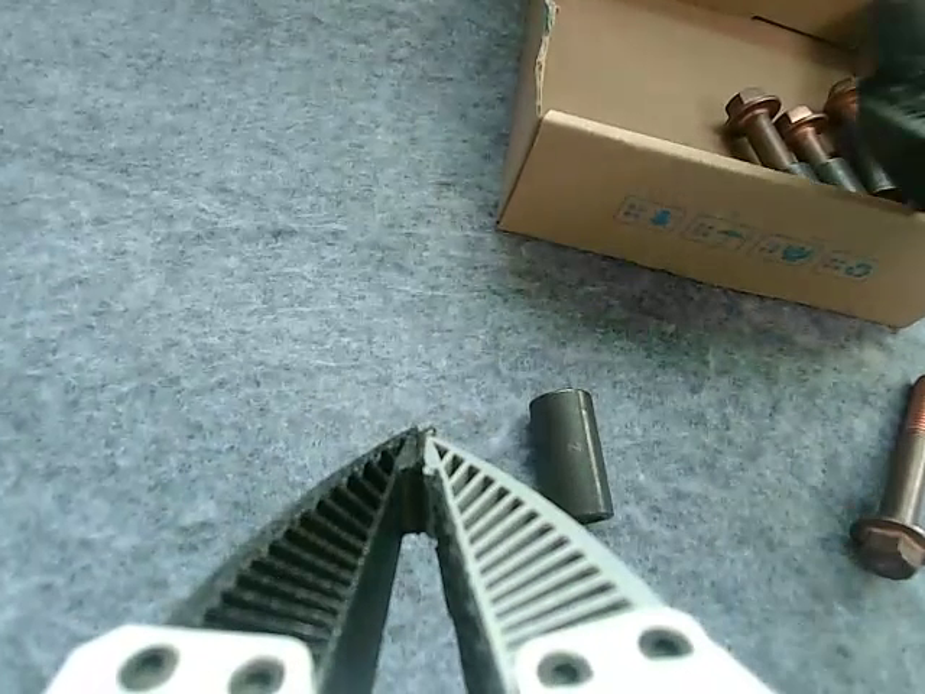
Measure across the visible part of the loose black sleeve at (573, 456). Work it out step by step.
Actual size ~ 1.9 cm
Edges: (533, 464), (601, 451)
Size in pixels = sqrt((601 - 533)**2 + (464 - 451)**2) = 69 px
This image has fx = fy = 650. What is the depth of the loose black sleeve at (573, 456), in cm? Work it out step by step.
Depth = focal length * actual size / size in pixels = 650 * 1.9 / 69 = 17.9 cm
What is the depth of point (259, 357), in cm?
18.6
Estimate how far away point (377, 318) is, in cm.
19.7
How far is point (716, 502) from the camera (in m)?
0.190
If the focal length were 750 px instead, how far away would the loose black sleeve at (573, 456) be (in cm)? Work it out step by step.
Depth = focal length * actual size / size in pixels = 750 * 1.9 / 69 = 20.7 cm
